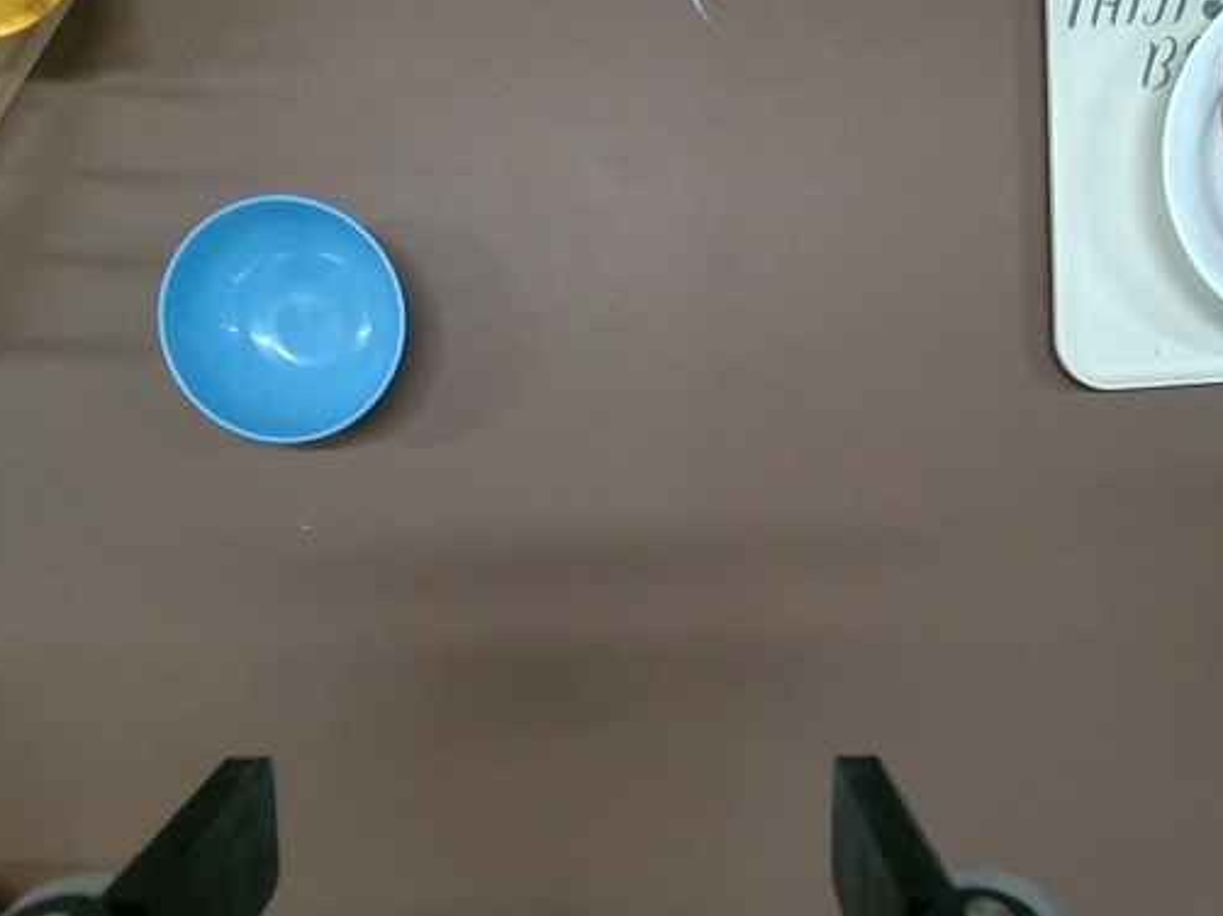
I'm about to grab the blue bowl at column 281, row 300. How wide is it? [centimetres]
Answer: 13cm
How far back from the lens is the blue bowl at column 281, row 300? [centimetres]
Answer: 55cm
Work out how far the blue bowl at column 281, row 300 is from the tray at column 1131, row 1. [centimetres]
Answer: 53cm
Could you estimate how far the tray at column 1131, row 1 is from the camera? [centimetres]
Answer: 56cm
